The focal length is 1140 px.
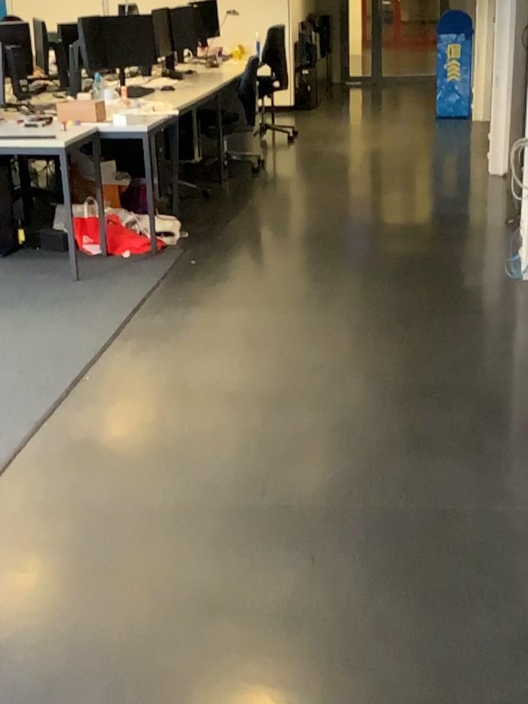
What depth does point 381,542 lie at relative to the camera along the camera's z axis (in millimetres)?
3227

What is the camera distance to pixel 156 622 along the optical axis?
287cm

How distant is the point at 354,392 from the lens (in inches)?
172

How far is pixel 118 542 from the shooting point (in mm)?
3292

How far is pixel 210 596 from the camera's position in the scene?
299 centimetres

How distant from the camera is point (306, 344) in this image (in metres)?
4.93

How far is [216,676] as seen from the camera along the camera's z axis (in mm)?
2634

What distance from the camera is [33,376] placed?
462cm

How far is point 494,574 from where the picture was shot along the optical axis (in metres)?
3.03
